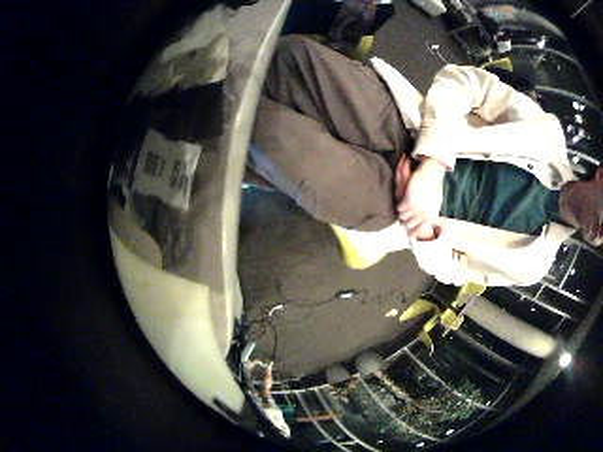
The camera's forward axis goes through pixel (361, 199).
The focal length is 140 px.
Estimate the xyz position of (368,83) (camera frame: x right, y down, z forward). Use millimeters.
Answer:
(14, -251, 254)

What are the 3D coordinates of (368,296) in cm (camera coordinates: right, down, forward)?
(6.8, 101.9, 129.2)

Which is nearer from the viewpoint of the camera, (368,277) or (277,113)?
(277,113)

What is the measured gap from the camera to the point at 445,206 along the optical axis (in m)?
0.311

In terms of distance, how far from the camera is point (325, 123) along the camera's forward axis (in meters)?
0.304

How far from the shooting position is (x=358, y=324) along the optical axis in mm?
1370

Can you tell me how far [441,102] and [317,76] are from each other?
10.04 inches

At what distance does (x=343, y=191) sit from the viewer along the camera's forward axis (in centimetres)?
25.4

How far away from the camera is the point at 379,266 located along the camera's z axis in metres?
1.247

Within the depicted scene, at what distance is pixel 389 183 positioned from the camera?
0.309 metres

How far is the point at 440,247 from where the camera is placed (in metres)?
0.314

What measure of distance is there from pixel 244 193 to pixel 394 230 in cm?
78.3

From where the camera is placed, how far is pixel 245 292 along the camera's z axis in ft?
2.293

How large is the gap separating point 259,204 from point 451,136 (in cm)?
88.6

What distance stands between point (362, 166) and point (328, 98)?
0.163m

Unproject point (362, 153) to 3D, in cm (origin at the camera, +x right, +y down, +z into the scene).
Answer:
(0.2, -10.2, 30.7)

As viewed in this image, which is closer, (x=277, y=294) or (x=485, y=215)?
(x=485, y=215)

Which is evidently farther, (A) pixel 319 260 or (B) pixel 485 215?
(A) pixel 319 260

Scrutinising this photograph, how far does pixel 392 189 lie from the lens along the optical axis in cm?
31.5

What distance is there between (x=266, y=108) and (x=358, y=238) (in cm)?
42.6

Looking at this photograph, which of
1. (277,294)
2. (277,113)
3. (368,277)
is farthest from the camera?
(368,277)

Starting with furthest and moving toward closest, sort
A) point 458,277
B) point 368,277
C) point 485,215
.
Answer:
1. point 368,277
2. point 458,277
3. point 485,215

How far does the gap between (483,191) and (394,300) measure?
74.15 inches
